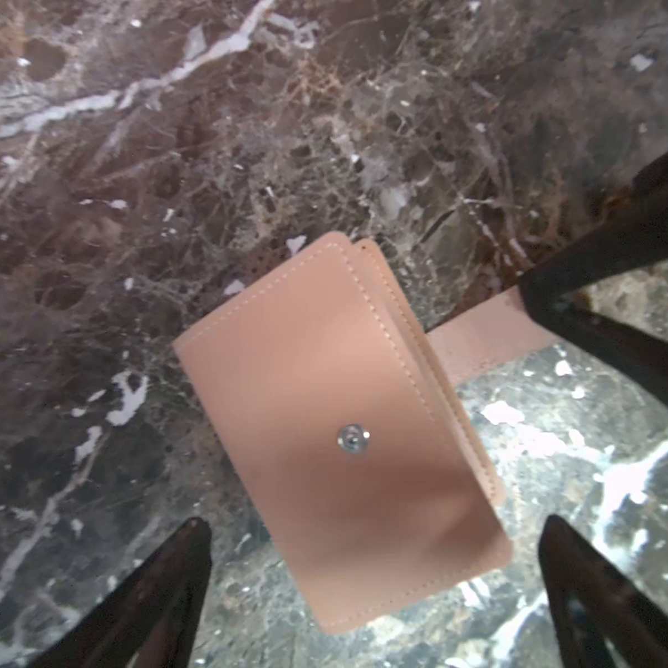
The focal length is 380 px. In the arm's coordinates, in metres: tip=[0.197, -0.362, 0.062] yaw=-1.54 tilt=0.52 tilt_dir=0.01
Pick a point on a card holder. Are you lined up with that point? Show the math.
Card holder: pixel (309, 360)
Going straight down, the gripper lands at: (371, 507)
Error right in the picture ≈ -0.018 m
Error up in the picture ≈ 0.042 m
Picture right, in the arm's axes = (cos(yaw), sin(yaw)) = (cos(-1.54), sin(-1.54)) = (0.031, -1.000)
Picture up, in the arm's axes = (-sin(yaw), cos(yaw)) = (1.000, 0.031)
Move = error right * picture right + error up * picture up = -0.018 * (0.031, -1.000) + 0.042 * (1.000, 0.031) = (0.041, 0.019) m
New position = tip + move = (0.197, -0.362) + (0.041, 0.019) = (0.238, -0.343) m
Length of the move = sqrt(0.041^2 + 0.019^2) = 0.045 m
Lined up (within 0.02 m)? 0.045 >= 0.02, so no
